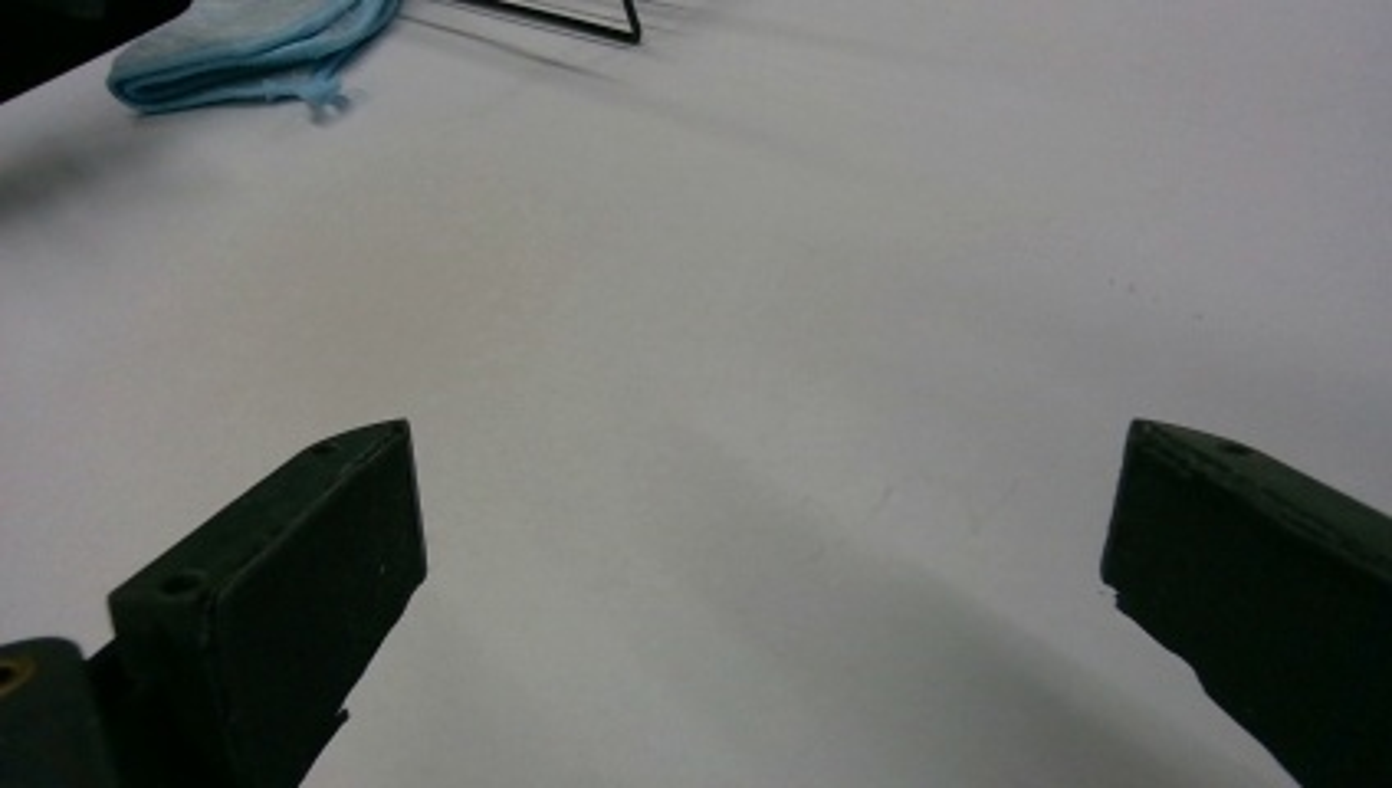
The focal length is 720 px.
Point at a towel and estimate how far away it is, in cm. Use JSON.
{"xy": [247, 50], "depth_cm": 36.4}
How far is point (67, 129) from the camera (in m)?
0.416
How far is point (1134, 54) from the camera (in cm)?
22.6
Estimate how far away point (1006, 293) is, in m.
0.177
